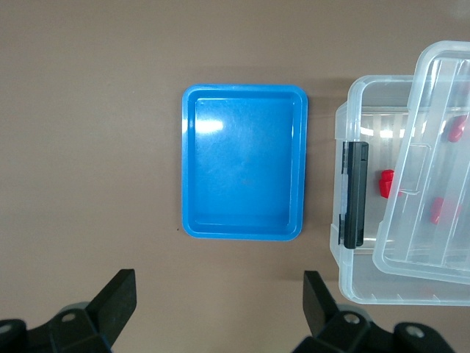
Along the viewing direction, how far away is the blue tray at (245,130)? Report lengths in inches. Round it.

25 in

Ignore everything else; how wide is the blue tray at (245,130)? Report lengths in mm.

266 mm

